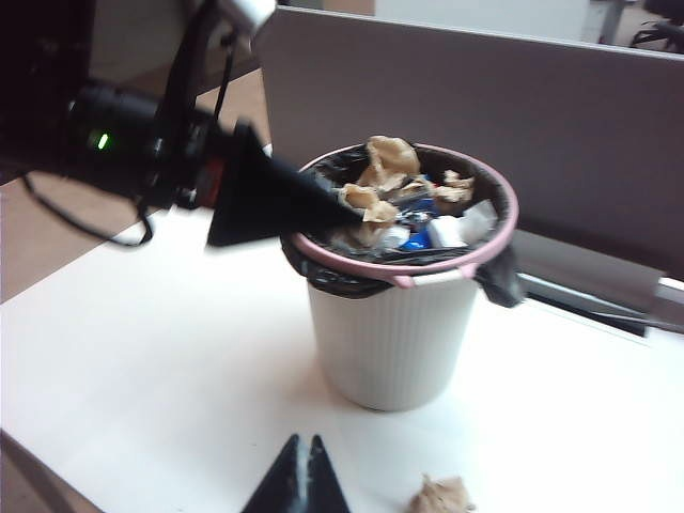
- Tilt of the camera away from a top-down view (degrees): 52
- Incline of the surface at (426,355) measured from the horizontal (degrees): 85
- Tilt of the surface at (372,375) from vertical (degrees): 6
